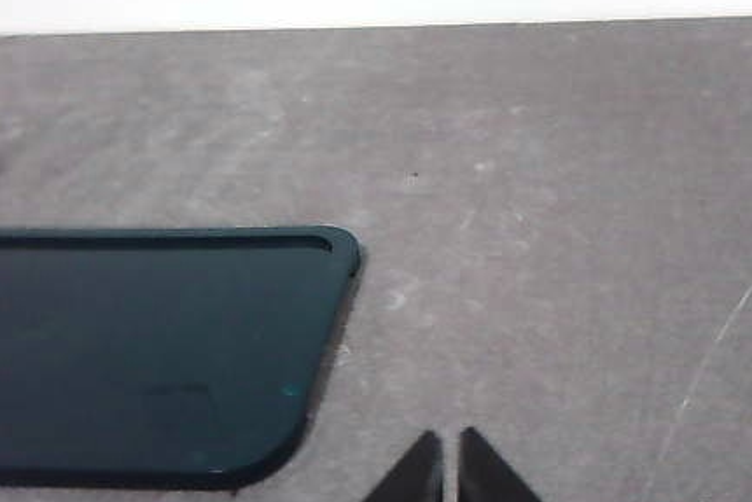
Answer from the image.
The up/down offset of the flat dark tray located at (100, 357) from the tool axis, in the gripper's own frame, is 8.2 cm down.
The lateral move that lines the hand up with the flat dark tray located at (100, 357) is 14.4 cm to the left.
